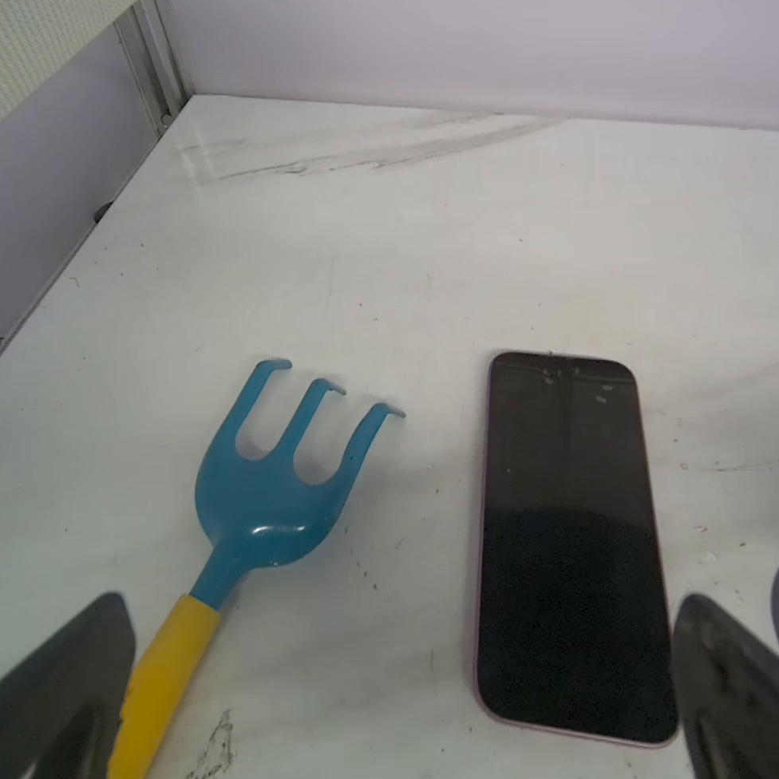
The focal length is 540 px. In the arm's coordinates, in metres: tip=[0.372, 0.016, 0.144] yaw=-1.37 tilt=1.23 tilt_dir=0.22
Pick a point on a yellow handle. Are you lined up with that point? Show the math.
Yellow handle: pixel (166, 675)
Going straight down, the gripper lands at: (423, 742)
Gap right in the image ≈ -0.088 m
Gap up in the image ≈ 0.016 m
Image right, in the arm's axes = (cos(yaw), sin(yaw)) = (cos(-1.37), sin(-1.37)) = (0.199, -0.980)
Image up, in the arm's axes = (-sin(yaw), cos(yaw)) = (0.980, 0.199)
Move = gap right × image right + gap up × image up = -0.088 × (0.199, -0.980) + 0.016 × (0.980, 0.199) = (-0.002, 0.089) m
Goal = tip + move = (0.372, 0.016) + (-0.002, 0.089) = (0.370, 0.105) m
Distance to move = √((-0.002)² + 0.089²) = 0.089 m
Lined up (within 0.02 m)? 0.089 ≥ 0.02, so no
